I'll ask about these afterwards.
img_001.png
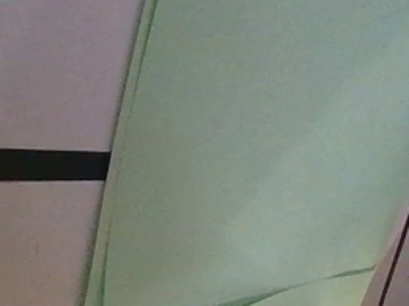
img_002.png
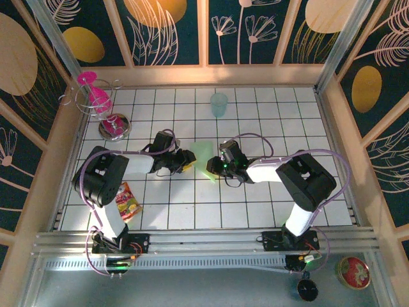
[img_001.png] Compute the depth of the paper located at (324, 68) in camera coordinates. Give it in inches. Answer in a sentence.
It's roughly 4.7 inches from the lens.
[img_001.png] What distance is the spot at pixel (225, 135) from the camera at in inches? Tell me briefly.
Estimated at 4.0 inches.
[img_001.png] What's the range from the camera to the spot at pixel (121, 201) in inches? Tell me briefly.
3.5 inches.
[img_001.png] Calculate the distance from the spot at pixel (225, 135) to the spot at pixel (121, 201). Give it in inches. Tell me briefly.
0.9 inches or so.
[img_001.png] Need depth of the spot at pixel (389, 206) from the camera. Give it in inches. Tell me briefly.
6.5 inches or so.
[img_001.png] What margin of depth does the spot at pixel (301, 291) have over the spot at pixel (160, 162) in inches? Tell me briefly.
1.9 inches more distance.
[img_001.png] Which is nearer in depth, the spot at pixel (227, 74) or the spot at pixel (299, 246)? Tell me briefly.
Going with the spot at pixel (227, 74).
